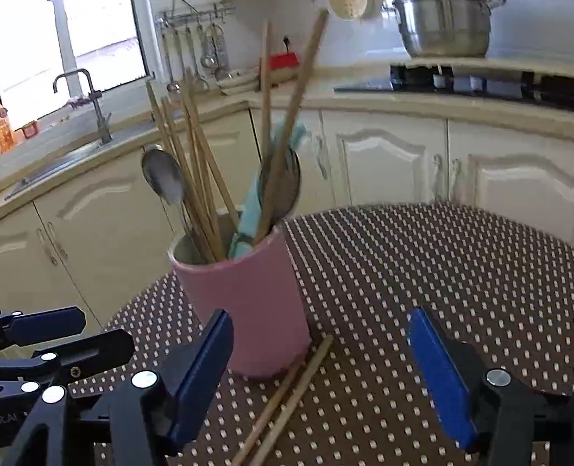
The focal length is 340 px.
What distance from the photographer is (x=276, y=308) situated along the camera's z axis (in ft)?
0.719

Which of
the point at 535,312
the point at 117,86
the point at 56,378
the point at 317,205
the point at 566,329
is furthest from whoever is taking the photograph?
the point at 117,86

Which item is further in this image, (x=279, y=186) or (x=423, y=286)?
(x=423, y=286)

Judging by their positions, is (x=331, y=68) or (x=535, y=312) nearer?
(x=535, y=312)

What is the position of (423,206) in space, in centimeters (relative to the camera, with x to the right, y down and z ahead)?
(17.5, -3.4, 40.6)

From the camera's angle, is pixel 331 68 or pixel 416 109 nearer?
pixel 416 109

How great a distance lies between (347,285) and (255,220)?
0.426 feet

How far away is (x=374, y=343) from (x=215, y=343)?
18.2cm

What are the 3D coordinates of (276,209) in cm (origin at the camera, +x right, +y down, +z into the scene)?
(-0.7, -1.5, 20.5)

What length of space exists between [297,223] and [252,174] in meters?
0.901

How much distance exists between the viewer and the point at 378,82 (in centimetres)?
91.6

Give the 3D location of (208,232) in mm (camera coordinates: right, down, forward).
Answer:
(-58, 0, 244)

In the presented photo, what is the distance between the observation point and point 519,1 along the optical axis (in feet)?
2.234

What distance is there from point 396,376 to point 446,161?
574mm

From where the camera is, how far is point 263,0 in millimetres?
1575

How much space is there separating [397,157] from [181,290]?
608 mm

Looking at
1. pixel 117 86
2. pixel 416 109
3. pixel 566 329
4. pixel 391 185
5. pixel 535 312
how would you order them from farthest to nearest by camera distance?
pixel 117 86, pixel 391 185, pixel 416 109, pixel 535 312, pixel 566 329

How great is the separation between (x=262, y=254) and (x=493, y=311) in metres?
0.197

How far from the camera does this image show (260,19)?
162.2cm

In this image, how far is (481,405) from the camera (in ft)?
0.205

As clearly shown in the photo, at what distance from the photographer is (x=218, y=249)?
245 millimetres

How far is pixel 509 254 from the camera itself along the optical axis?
290mm

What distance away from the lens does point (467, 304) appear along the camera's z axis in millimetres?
255
